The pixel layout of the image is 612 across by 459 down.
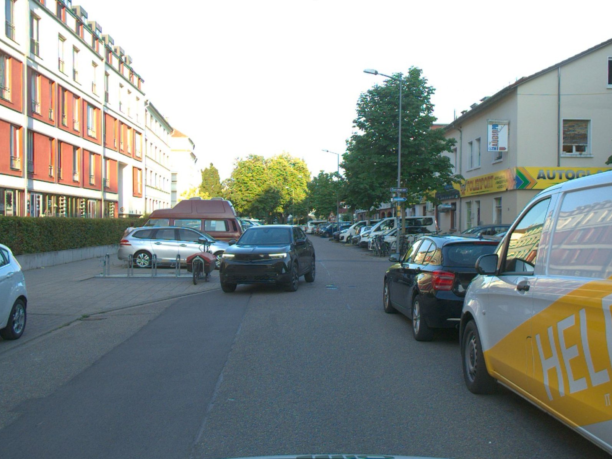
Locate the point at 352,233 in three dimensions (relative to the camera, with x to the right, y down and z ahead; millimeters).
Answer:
(4003, 372, 53314)

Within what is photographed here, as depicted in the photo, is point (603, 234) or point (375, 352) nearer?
point (603, 234)

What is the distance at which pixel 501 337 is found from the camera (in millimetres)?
5250

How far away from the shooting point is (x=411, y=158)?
32.1 meters

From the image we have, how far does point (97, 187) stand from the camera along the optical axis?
162 ft

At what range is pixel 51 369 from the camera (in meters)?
7.24

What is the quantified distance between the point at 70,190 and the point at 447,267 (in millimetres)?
40072

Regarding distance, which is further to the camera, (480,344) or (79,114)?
(79,114)

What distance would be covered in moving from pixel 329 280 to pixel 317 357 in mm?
9859

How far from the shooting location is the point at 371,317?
10.5 metres

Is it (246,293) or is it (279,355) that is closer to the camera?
(279,355)

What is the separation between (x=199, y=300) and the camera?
13.3m

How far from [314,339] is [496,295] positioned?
3.63 m

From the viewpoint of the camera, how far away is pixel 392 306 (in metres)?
11.0

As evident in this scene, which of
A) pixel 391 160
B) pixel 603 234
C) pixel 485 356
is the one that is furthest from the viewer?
pixel 391 160

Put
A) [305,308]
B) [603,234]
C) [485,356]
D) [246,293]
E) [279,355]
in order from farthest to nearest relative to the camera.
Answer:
[246,293]
[305,308]
[279,355]
[485,356]
[603,234]

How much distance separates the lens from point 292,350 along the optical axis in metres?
7.81

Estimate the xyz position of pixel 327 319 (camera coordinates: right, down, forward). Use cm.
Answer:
(36, 143, 1028)

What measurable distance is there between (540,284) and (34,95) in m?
39.0

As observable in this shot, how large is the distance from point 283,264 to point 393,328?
5174 millimetres

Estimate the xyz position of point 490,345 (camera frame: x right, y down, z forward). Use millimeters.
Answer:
(1635, 973, 5444)

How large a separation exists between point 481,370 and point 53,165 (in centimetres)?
3954

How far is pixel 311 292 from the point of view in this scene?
14.3m
